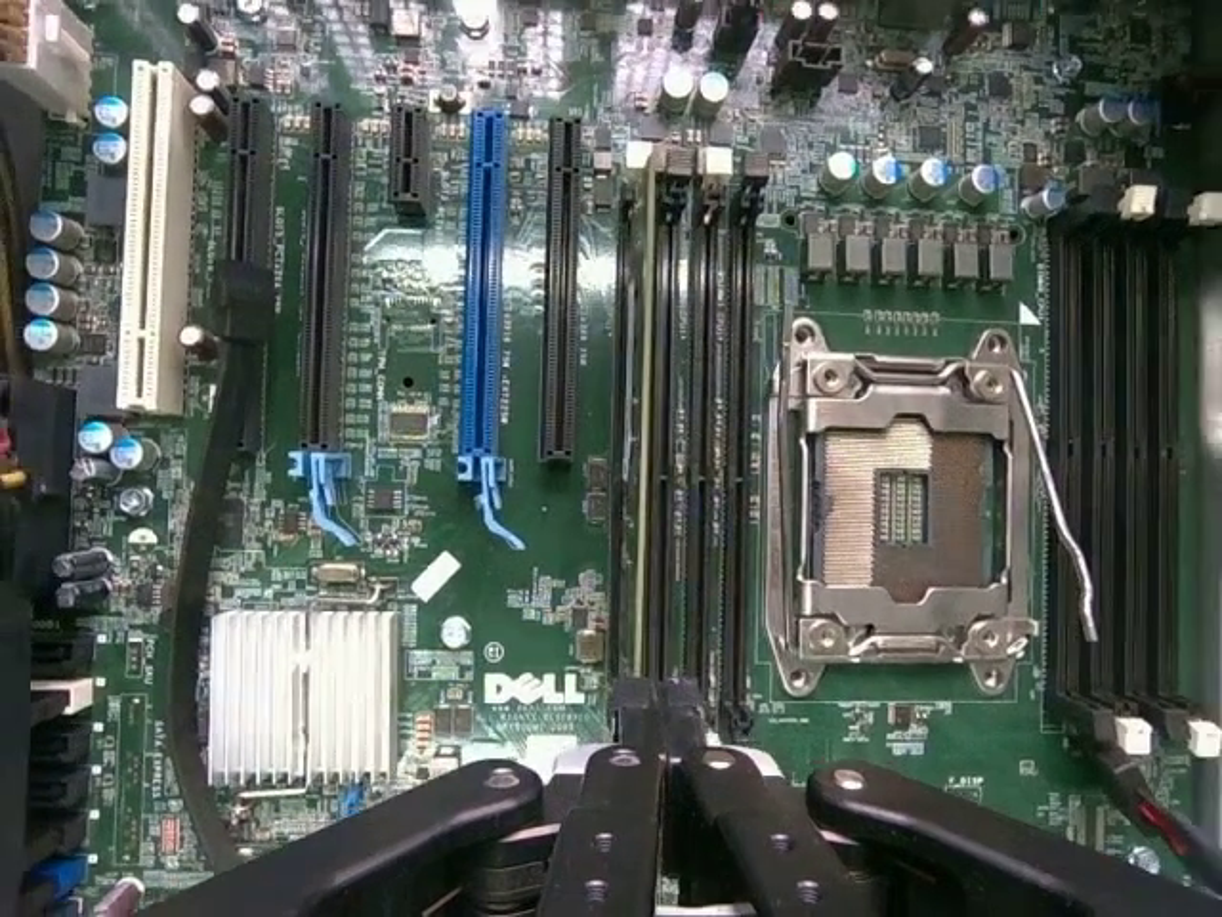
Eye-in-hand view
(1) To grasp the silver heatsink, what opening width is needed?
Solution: 0.045 m.
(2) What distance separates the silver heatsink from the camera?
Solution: 0.187 m.
